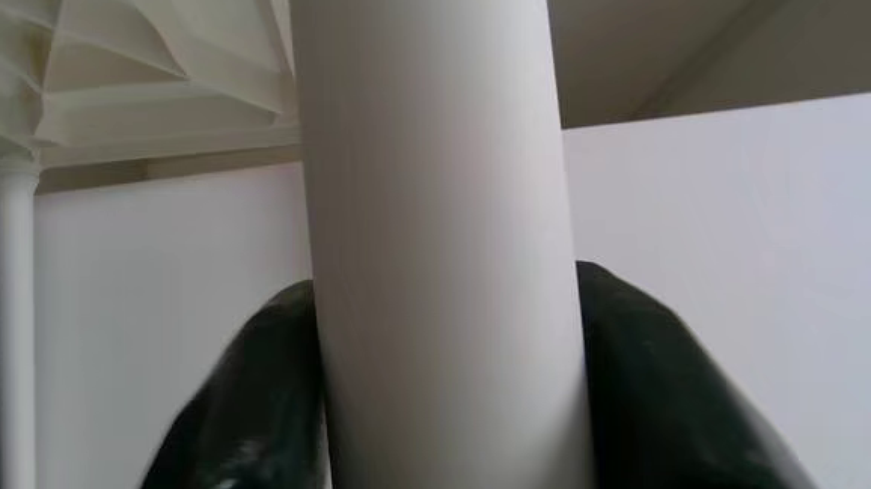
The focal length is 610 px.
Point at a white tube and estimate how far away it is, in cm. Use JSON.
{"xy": [437, 182], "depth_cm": 6.6}
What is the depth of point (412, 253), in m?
0.066
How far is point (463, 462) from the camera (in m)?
0.064
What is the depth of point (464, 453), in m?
0.064
